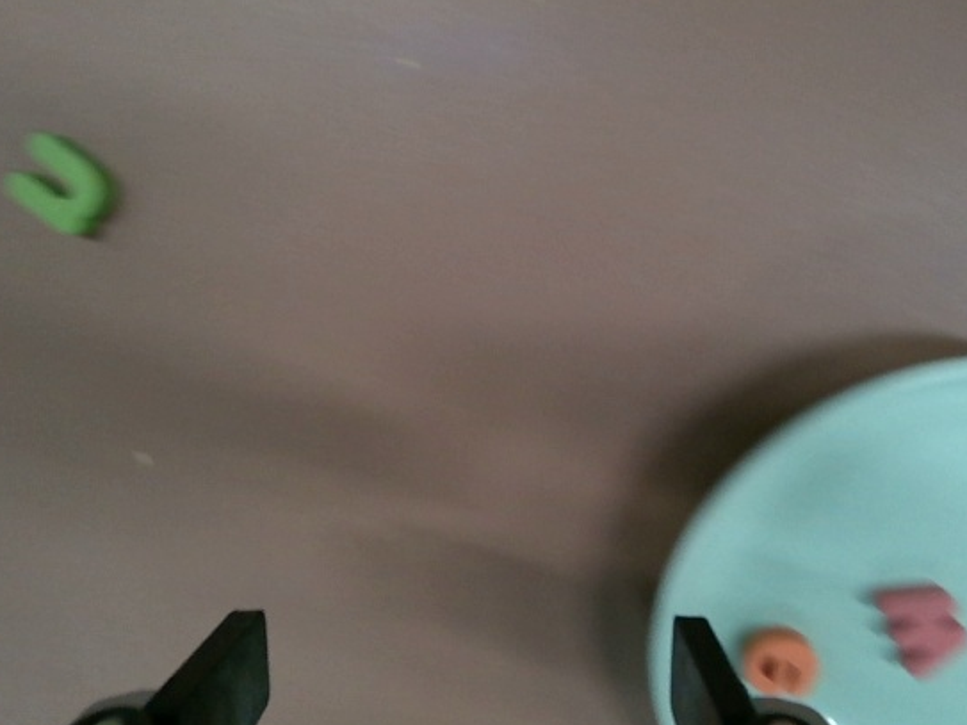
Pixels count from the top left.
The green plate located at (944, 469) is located 0.168 metres from the end effector's fingertips.
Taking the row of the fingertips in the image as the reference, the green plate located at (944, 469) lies above it.
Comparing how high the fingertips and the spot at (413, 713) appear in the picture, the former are higher.
